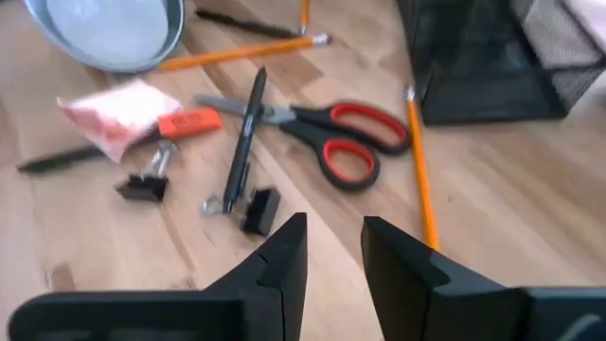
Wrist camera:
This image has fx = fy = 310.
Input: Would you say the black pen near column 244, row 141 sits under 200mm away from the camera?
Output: no
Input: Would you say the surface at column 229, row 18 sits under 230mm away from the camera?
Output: no
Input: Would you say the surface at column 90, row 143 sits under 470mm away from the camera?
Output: yes
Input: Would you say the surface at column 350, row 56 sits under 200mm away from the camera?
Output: no
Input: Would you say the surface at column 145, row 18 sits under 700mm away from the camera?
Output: yes
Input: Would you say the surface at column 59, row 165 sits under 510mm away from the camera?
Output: yes
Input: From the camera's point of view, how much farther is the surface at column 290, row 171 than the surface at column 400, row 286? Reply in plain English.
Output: The gap is 163mm.
